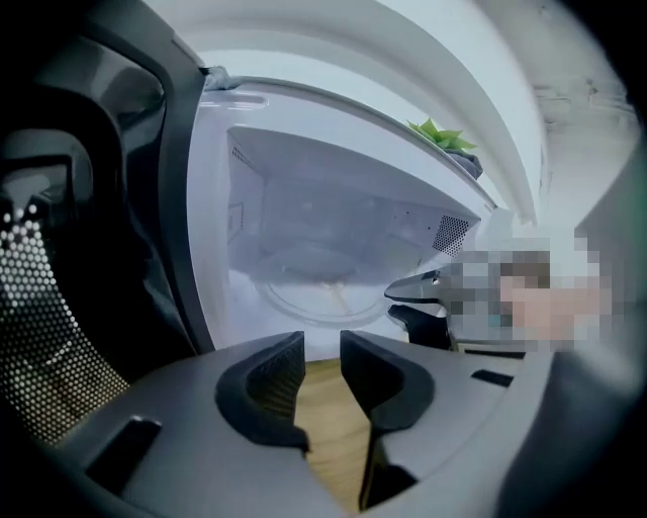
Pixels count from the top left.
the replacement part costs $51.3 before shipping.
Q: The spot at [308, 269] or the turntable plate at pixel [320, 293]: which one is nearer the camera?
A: Going with the turntable plate at pixel [320, 293].
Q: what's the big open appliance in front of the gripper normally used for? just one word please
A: heating
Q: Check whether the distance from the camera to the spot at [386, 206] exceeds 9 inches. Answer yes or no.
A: yes
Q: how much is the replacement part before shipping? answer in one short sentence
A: the replacement part costs $51.3 before shipping.
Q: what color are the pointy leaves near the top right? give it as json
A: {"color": "green"}
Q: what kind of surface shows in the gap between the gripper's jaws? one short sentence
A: it's a light brown surface that looks like wood.
